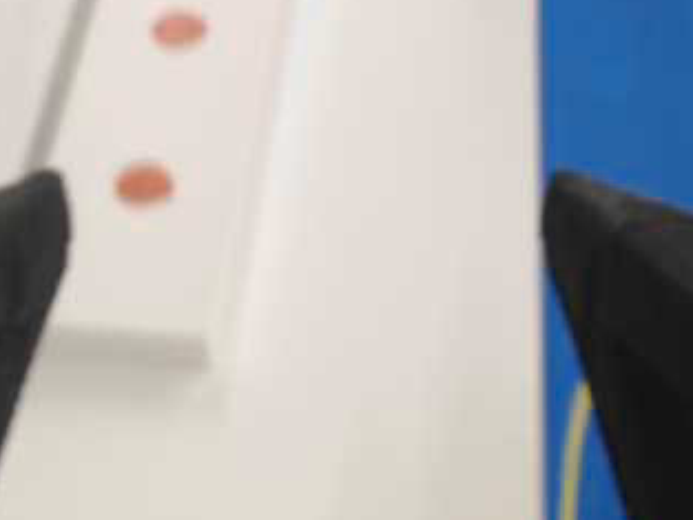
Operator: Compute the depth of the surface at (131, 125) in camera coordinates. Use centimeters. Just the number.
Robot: 40.9
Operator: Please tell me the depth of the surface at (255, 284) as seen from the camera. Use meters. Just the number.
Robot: 0.401
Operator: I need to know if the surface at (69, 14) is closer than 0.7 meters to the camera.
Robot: Yes
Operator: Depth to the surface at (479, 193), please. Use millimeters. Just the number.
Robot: 420
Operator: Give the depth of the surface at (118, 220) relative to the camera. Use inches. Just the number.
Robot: 15.3
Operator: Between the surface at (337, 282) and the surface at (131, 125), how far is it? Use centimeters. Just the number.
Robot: 7.6
